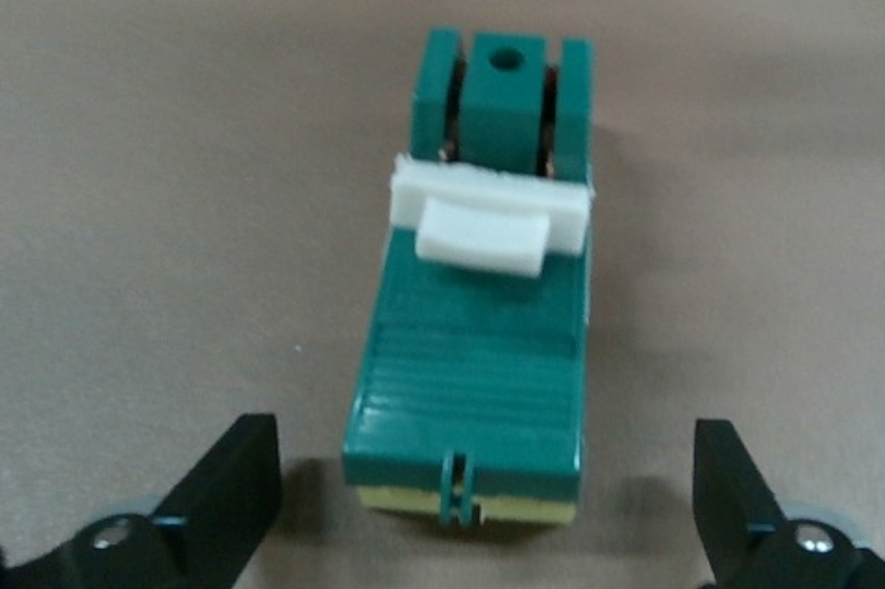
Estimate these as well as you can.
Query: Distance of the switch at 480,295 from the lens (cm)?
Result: 14.7 cm
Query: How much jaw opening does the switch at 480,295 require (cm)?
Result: 4.3 cm
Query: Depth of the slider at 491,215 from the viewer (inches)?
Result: 5.3 in
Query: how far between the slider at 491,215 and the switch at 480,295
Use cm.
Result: 2.0 cm
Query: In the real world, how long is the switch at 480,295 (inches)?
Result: 4.3 in
